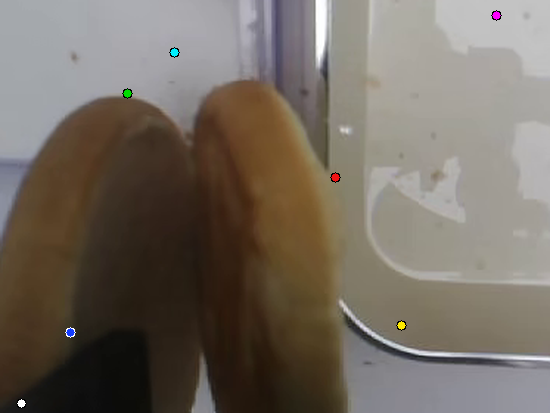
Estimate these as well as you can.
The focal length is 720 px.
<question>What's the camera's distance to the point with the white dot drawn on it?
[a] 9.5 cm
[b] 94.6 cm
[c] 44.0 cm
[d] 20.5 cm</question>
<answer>[a]</answer>
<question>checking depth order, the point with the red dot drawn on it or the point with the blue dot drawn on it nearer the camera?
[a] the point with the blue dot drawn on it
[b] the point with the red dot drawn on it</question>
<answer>[a]</answer>
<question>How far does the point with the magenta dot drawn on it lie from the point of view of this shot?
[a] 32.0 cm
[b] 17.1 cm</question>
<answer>[b]</answer>
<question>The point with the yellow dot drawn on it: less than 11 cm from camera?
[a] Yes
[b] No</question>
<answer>[b]</answer>
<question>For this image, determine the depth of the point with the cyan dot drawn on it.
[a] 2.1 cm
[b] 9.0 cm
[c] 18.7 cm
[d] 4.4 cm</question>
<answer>[c]</answer>
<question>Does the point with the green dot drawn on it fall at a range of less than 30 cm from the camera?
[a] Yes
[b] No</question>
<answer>[a]</answer>
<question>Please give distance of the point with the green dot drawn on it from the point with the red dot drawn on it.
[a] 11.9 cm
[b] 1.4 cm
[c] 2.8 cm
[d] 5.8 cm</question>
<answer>[d]</answer>
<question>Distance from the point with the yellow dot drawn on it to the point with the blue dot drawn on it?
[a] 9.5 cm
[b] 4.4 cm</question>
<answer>[a]</answer>
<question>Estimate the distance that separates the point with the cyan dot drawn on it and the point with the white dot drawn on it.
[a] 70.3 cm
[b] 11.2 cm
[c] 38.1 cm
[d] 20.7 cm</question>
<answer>[b]</answer>
